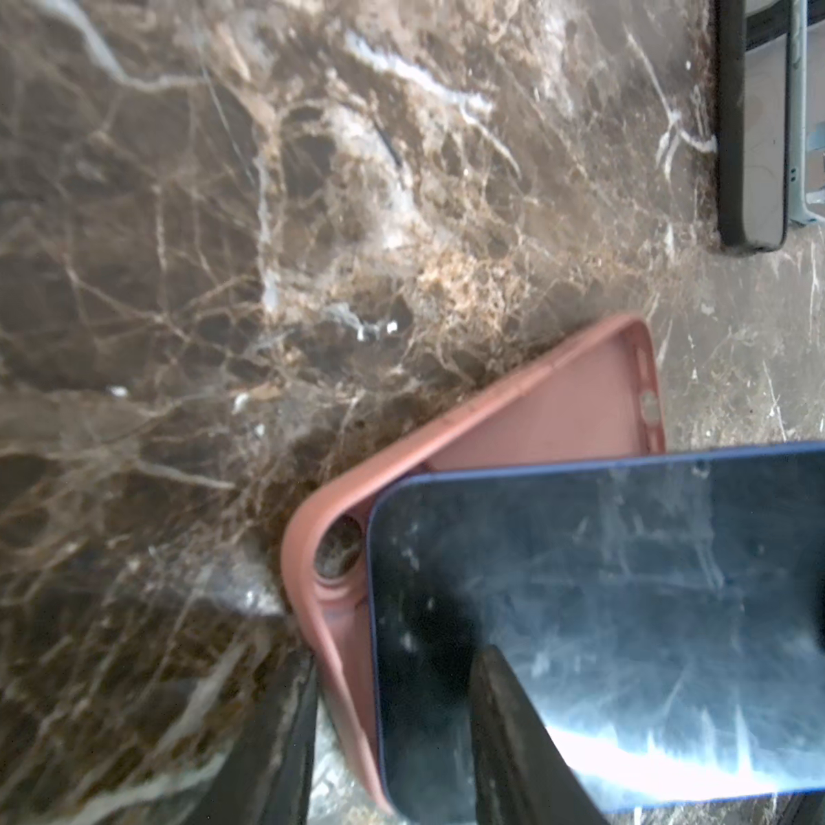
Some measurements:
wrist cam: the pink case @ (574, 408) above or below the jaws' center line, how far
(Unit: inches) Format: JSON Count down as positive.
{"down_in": -0.8}

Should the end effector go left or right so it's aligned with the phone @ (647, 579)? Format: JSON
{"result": "right"}

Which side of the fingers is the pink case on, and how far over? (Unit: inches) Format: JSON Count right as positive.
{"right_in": 2.4}

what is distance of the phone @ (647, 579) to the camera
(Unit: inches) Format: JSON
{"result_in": 3.9}

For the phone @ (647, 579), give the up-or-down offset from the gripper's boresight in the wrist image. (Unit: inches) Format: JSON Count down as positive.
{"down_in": -0.5}

